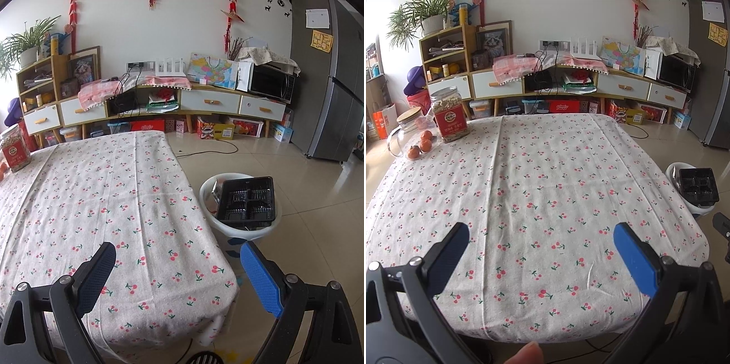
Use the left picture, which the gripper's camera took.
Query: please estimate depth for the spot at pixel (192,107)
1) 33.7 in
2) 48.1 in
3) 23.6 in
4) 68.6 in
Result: 2
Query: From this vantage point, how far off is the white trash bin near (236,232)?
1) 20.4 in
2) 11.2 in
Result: 2
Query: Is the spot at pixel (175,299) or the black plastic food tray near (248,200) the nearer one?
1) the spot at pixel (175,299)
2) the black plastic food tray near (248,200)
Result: 1
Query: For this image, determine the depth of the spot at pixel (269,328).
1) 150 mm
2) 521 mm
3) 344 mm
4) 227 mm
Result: 3
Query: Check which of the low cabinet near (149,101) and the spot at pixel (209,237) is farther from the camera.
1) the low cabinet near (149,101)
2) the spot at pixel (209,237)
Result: 1
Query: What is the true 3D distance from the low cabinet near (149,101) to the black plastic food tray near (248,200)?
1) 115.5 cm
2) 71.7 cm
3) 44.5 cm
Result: 1
